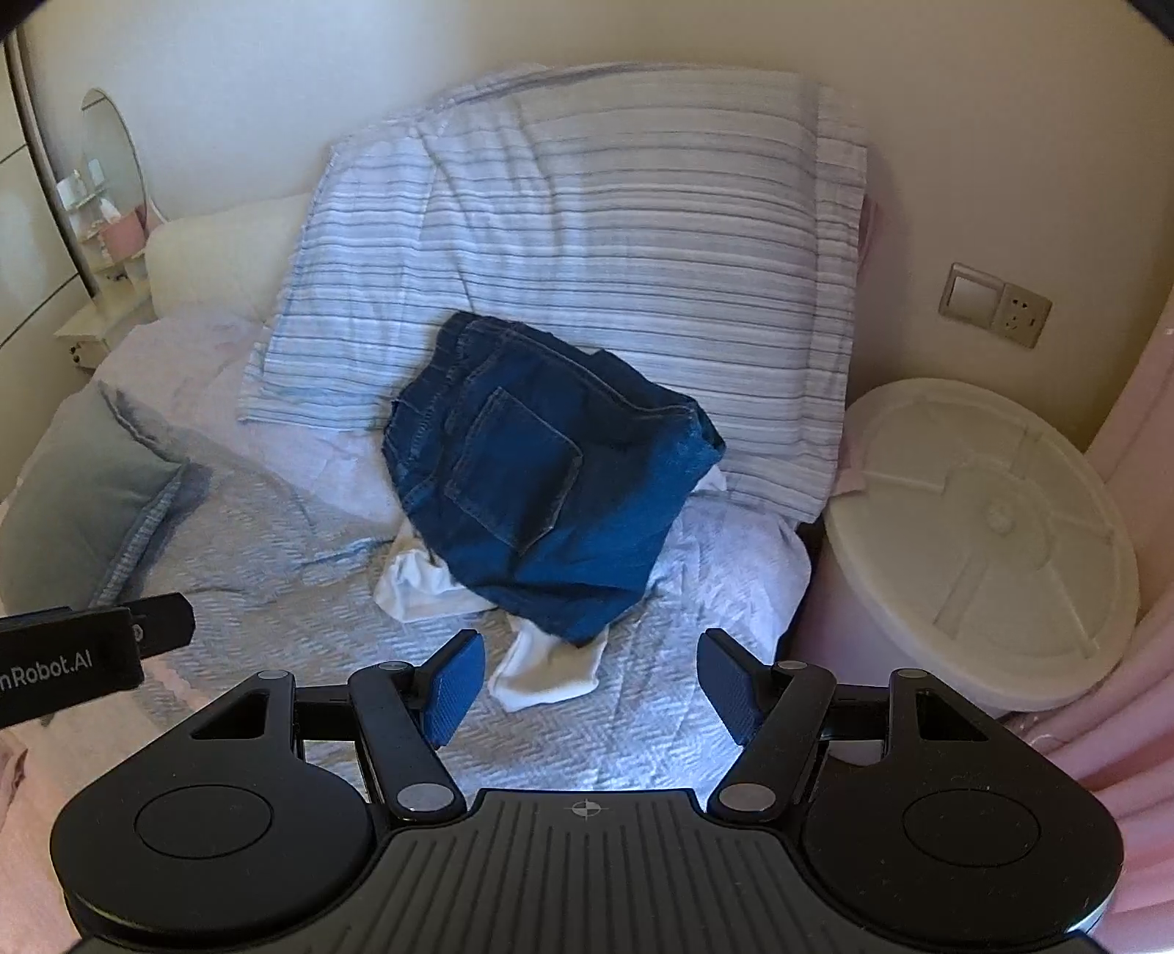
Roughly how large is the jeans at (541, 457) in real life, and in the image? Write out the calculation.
Physical span ≈ 26.0 cm
Endpoints: (468, 587), (602, 351)
Span in the image = √((602 − 468)² + (587 − 351)²) = 271 px
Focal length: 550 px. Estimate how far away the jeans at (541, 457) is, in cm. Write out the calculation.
Distance = focal length × physical span / span in the image = 550 × 26.0 / 271 = 52.8 cm
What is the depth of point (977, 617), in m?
0.48
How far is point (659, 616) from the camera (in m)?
0.51
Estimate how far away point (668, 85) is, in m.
0.47
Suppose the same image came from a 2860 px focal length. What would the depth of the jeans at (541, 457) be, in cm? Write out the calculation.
Distance = focal length × physical span / span in the image = 2860 × 26.0 / 271 = 274.4 cm
